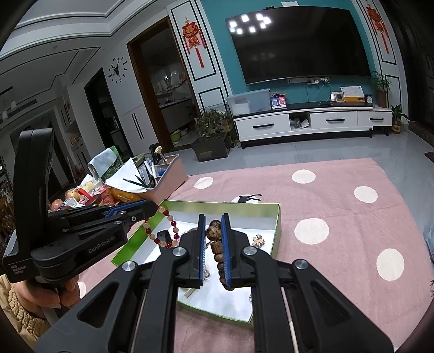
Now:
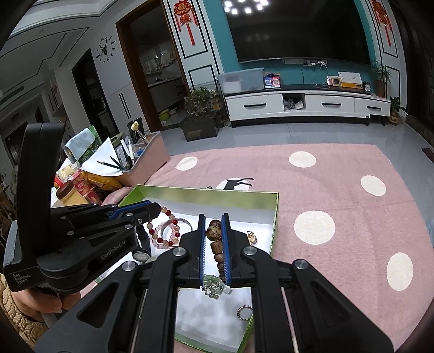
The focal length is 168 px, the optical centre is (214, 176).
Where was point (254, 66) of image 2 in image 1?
[261, 87]
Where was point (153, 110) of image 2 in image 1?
[165, 131]
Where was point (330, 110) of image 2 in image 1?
[334, 126]
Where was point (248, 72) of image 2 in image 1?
[255, 94]
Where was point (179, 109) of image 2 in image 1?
[190, 129]
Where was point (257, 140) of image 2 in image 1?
[266, 159]
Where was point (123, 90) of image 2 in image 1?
[135, 110]
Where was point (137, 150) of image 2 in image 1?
[158, 170]
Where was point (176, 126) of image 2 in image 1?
[187, 147]
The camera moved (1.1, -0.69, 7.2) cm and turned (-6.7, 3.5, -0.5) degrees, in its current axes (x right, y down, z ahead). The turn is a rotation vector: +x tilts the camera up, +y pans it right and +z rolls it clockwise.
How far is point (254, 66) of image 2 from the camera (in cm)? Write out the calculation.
In image 1: (261, 87)
Lens distortion: too large to triangulate
Estimated depth ~ 158.4 cm
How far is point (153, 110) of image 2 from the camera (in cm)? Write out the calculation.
In image 1: (165, 131)
Lens distortion: too large to triangulate
Estimated depth ~ 258.8 cm
